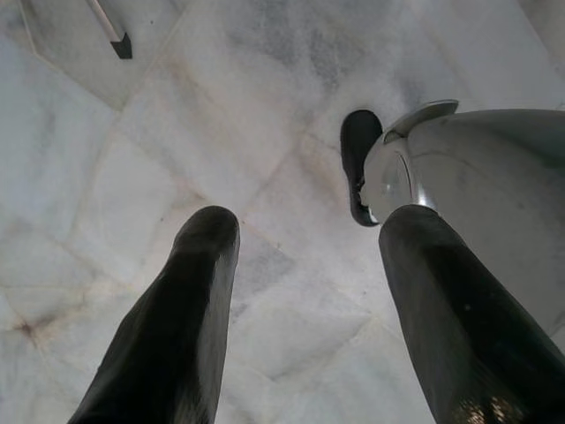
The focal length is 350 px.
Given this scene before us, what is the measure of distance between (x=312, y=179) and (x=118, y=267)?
0.400m

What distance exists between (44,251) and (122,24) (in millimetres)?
437

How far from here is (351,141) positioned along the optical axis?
1.837ft

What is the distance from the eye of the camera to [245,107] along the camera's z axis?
572 millimetres

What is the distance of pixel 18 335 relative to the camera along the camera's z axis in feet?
2.363

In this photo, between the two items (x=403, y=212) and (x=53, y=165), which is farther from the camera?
(x=53, y=165)

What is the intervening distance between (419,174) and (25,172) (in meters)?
0.688

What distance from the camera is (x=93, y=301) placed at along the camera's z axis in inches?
27.03

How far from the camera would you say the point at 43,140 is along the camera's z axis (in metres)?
0.609

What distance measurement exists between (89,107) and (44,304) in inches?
15.87

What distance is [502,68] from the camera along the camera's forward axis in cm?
53.1

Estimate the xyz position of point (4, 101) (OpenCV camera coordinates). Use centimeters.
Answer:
(-48.0, -19.4, 59.6)

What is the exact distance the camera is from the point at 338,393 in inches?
27.42

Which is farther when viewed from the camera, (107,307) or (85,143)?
(107,307)

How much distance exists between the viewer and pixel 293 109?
56.8cm

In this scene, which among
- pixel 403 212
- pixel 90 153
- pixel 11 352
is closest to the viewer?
pixel 403 212

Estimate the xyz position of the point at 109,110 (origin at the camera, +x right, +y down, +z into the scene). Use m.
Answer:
(-0.297, -0.174, 0.587)

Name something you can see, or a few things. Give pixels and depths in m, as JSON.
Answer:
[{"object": "marble floor", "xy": [132, 159], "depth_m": 0.607}]
